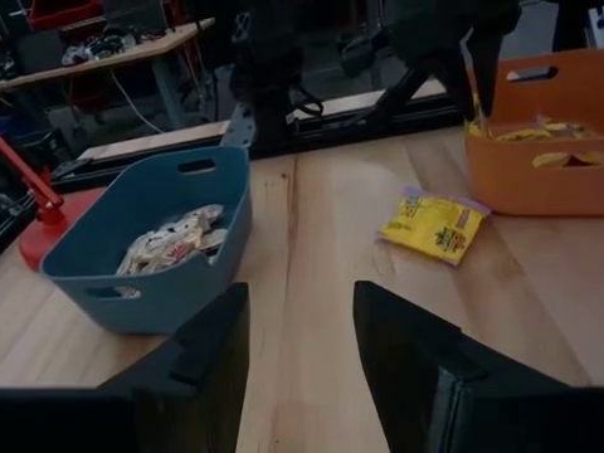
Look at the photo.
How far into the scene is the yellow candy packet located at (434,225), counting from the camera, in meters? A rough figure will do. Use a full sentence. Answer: The distance from the camera to the yellow candy packet located at (434,225) is 0.35 m.
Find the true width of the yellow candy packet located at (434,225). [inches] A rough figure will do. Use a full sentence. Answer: Edge to edge, the yellow candy packet located at (434,225) spans 3 in.
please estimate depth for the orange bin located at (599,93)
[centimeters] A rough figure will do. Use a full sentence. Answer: The orange bin located at (599,93) is at a depth of 40 cm.
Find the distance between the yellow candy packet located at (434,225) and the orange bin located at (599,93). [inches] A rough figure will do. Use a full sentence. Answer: The vector from the yellow candy packet located at (434,225) to the orange bin located at (599,93) has a length of 9 in.
